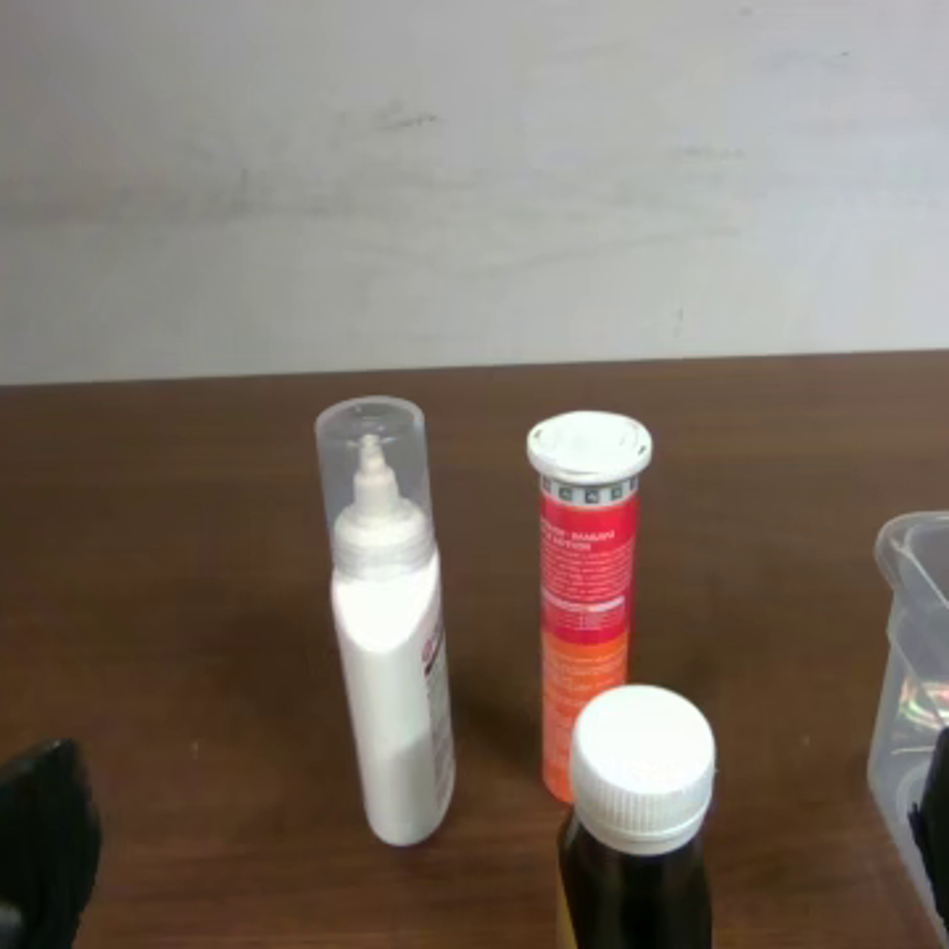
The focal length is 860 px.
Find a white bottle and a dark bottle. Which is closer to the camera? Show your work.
White bottle: pixel (388, 618), depth ≈ 23.9 cm
Dark bottle: pixel (633, 879), depth ≈ 17.8 cm
Comparison: 17.8 < 23.9
Answer: dark bottle
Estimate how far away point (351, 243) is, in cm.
58.1
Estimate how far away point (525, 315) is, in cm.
61.1
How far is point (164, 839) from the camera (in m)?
0.289
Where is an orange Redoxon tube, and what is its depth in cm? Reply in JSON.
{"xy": [586, 446], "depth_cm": 23.6}
